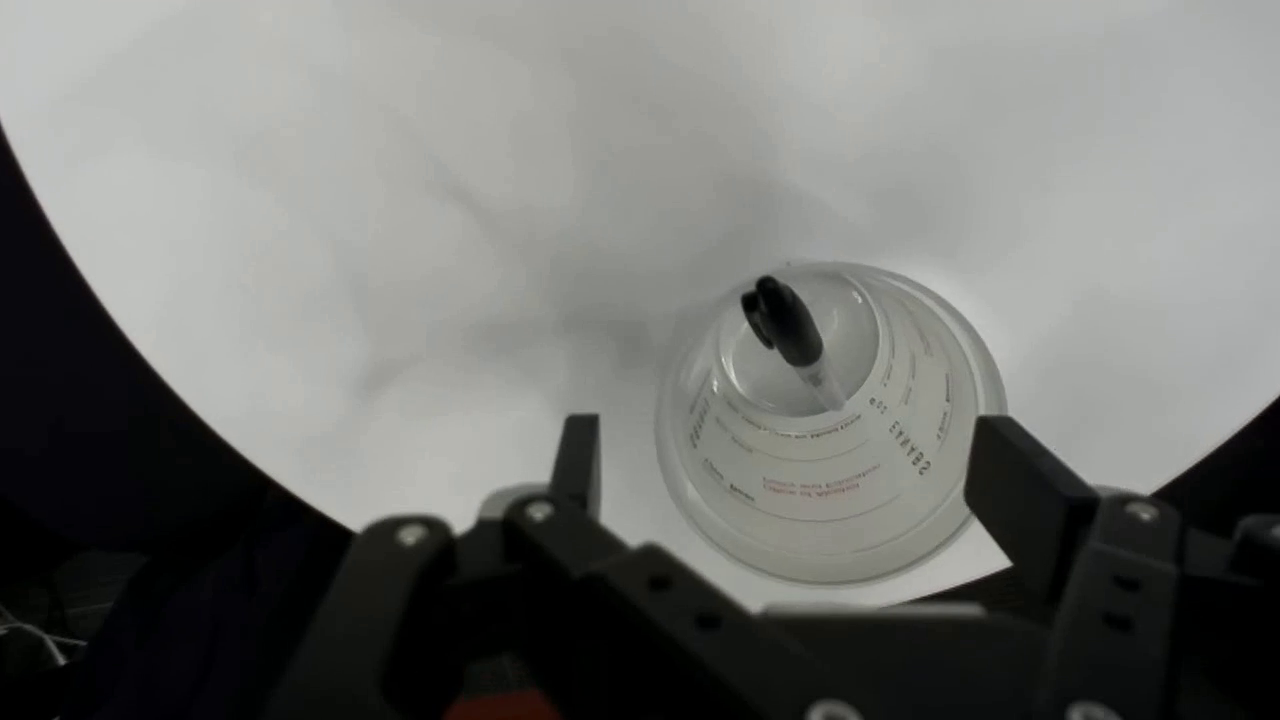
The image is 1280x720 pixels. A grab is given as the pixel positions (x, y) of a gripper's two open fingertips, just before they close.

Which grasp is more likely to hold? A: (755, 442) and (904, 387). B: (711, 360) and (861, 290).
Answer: B

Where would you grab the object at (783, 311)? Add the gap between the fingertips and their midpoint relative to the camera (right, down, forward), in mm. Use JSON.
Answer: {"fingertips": [[718, 339], [841, 291]], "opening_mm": 38, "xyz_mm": [39, -14, 216]}

